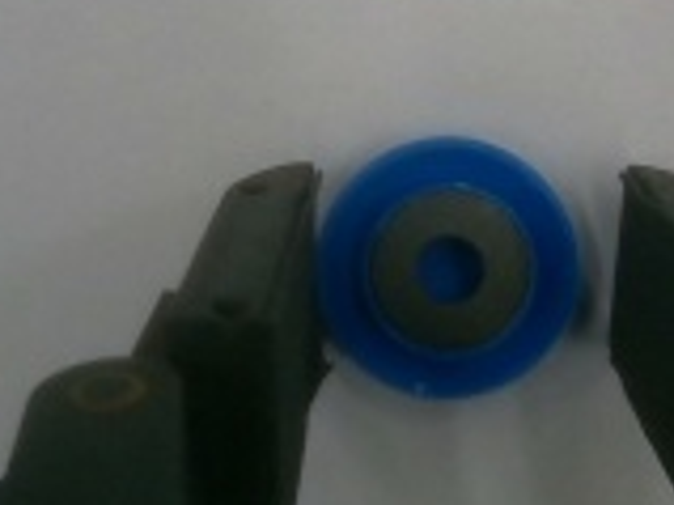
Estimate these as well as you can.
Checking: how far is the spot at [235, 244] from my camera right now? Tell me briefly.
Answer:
The spot at [235, 244] sits 8.0 centimetres from the camera.
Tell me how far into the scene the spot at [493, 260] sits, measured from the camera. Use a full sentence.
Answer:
The spot at [493, 260] lies at roughly 10.3 centimetres from the camera.
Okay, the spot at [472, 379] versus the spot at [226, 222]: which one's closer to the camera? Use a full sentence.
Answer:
Between the spot at [226, 222] and the spot at [472, 379], the nearer to the camera turns out to be the spot at [226, 222].
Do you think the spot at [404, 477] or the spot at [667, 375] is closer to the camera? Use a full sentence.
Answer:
Of the spot at [404, 477] and the spot at [667, 375], the shallower in depth is the spot at [667, 375].
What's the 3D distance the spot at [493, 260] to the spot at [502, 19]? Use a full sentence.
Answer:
The straight-line distance between the spot at [493, 260] and the spot at [502, 19] is 2.9 centimetres.
